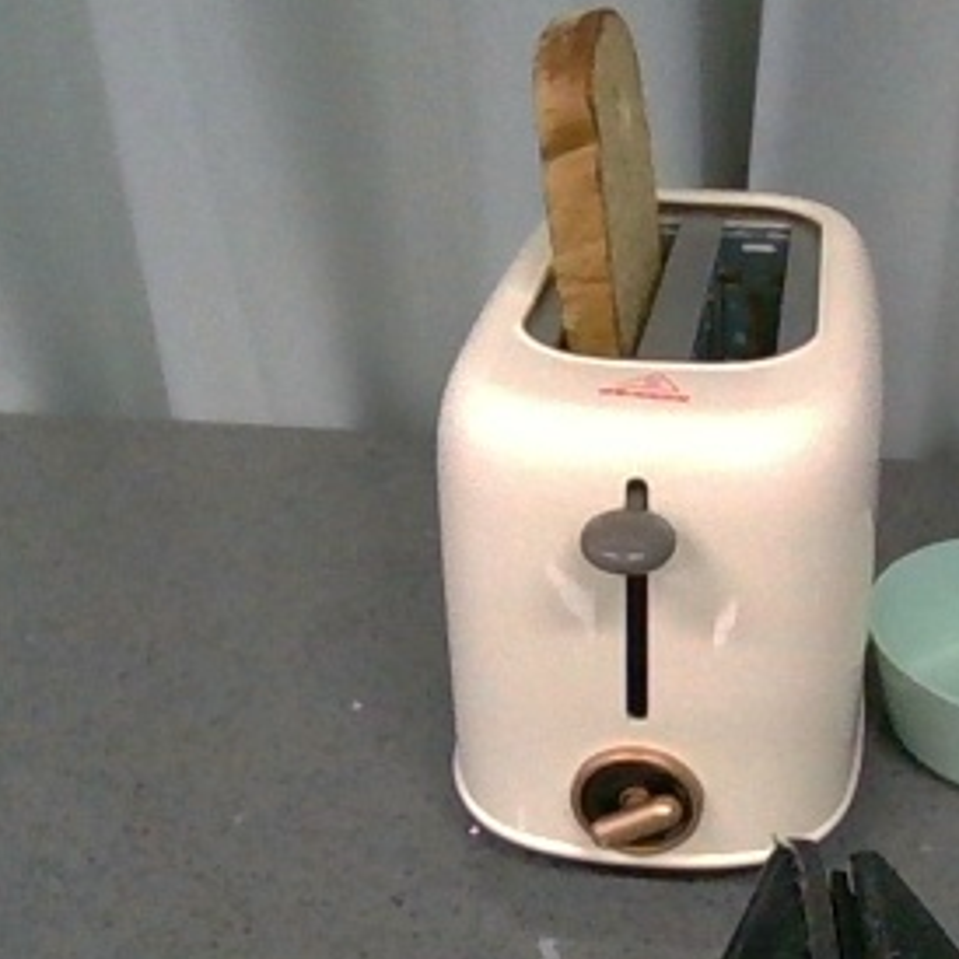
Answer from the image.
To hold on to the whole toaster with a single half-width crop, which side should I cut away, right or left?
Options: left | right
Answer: left
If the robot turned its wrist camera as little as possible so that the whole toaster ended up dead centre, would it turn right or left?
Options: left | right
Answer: right
